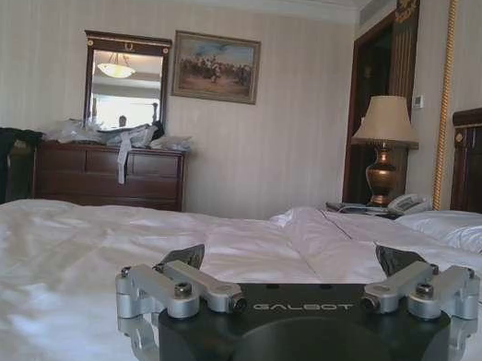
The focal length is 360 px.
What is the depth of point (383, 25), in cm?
306.5
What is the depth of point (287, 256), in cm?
100.3
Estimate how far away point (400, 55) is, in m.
2.709
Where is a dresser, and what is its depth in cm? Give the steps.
Location: (77, 173)
Edge pixels: (34, 171), (184, 181)
Apparent size = √((184 - 34)² + (181 - 171)²) = 150 px
Actual size ≈ 116.4 cm
Depth = focal length × actual size / apparent size = 360 × 116.4 / 150 = 279.4 cm
